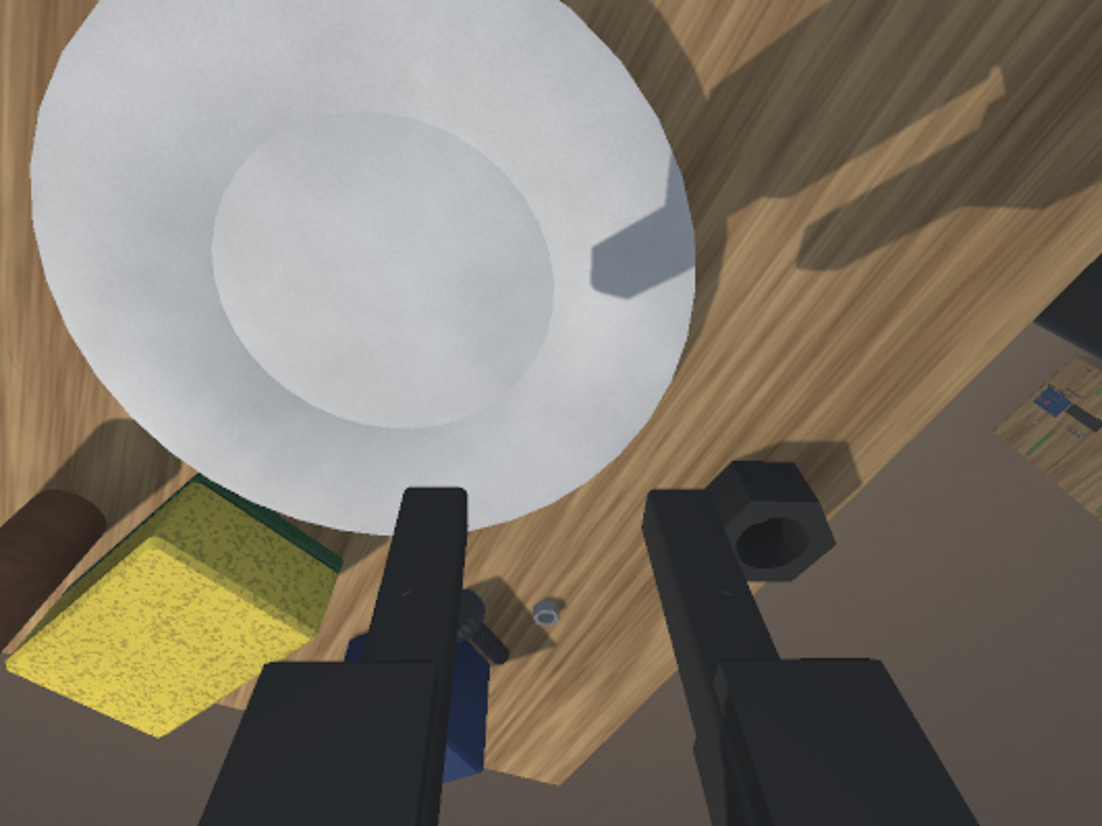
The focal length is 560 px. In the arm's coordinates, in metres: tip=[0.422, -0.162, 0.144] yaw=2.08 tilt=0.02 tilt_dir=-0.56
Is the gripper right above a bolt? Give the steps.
Bolt: pixel (476, 629)
Where the gripper would land: (547, 361)
Offset right in the picture ≈ -0.023 m
Offset up in the picture ≈ -0.115 m
Picture right, in the arm's axes = (cos(yaw), sin(yaw)) = (cos(2.08), sin(2.08)) = (-0.487, 0.873)
Picture up, in the arm's axes = (-sin(yaw), cos(yaw)) = (-0.873, -0.487)
Move = offset right × picture right + offset up × picture up = -0.023 × (-0.487, 0.873) + (-0.115) × (-0.873, -0.487) = (0.112, 0.036) m
Goal = tip + move = (0.422, -0.162) + (0.112, 0.036) = (0.534, -0.126) m
Length of the move = √(0.112² + 0.036²) = 0.118 m
Lined up (within 0.02 m)? 0.118 ≥ 0.02, so no
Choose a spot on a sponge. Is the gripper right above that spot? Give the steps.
Sponge: pixel (181, 611)
Where the gripper would land: (547, 361)
Offset right in the picture ≈ -0.119 m
Offset up in the picture ≈ -0.081 m
Picture right, in the arm's axes = (cos(yaw), sin(yaw)) = (cos(2.08), sin(2.08)) = (-0.487, 0.873)
Picture up, in the arm's axes = (-sin(yaw), cos(yaw)) = (-0.873, -0.487)
Move = offset right × picture right + offset up × picture up = -0.119 × (-0.487, 0.873) + (-0.081) × (-0.873, -0.487) = (0.129, -0.064) m
Goal = tip + move = (0.422, -0.162) + (0.129, -0.064) = (0.551, -0.226) m
Length of the move = √(0.129² + (-0.064)²) = 0.144 m
Lined up (within 0.02 m)? 0.144 ≥ 0.02, so no
